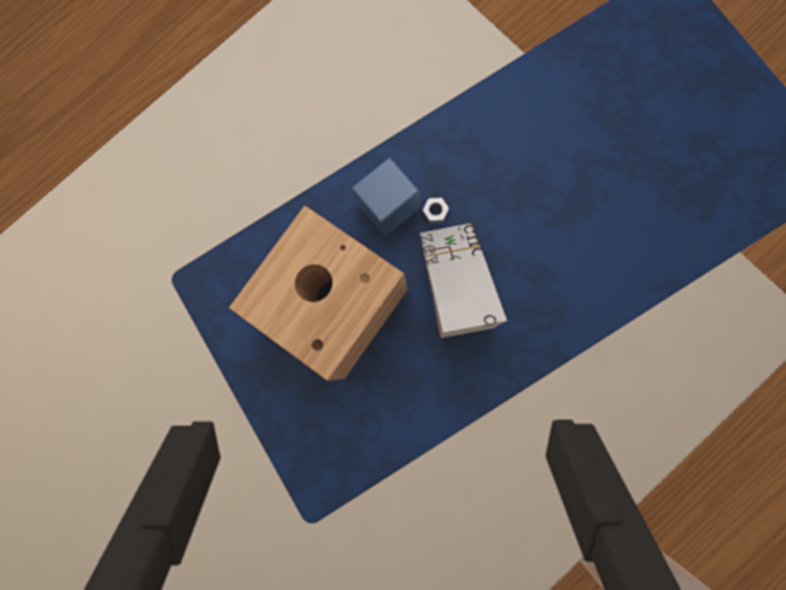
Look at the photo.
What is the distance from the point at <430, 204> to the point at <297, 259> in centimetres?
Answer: 13.4 centimeters
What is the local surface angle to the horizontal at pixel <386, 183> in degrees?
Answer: 0 degrees
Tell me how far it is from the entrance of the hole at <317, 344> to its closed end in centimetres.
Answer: 1.1 centimeters
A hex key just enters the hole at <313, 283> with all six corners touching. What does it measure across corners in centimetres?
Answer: 2.8 centimeters
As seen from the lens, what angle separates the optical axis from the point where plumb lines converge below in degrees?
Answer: 9 degrees
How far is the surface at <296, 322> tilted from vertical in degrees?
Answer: 90 degrees
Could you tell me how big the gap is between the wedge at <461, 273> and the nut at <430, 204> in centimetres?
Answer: 0.6 centimeters
